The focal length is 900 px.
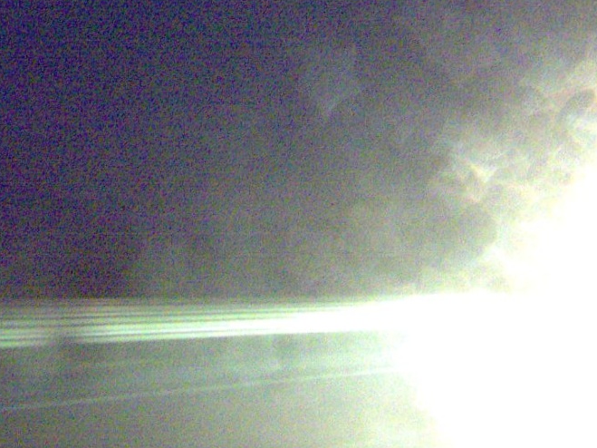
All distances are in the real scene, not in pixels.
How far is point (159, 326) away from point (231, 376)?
348 cm

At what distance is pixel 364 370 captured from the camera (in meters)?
14.7

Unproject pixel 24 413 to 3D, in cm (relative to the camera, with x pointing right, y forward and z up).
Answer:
(-291, 918, -195)

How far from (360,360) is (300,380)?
11.1ft

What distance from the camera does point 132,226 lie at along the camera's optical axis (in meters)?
1.39

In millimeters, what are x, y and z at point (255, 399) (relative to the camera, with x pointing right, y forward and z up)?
(-530, 10876, -2044)

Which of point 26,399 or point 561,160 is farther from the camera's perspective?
point 26,399

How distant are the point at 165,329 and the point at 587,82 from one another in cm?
1385

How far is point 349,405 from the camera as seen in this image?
10.6 m

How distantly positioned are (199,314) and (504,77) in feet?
46.0

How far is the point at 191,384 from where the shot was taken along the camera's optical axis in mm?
11998

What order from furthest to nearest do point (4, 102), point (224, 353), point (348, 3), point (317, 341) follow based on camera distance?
point (317, 341) > point (224, 353) > point (4, 102) > point (348, 3)

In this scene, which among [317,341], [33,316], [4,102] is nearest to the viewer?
[4,102]

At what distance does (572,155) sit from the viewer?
101 inches

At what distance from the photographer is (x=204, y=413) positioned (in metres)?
9.51

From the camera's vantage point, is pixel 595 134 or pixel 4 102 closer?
pixel 4 102

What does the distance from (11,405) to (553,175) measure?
8246 millimetres

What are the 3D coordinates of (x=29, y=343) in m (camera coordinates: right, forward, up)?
(-4.27, 13.76, -1.82)

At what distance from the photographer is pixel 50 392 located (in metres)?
10.9

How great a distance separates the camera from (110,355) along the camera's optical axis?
1523 centimetres

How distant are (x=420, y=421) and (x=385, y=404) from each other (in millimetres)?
1122

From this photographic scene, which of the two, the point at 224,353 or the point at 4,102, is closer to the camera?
the point at 4,102

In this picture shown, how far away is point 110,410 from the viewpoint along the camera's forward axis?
9629 millimetres
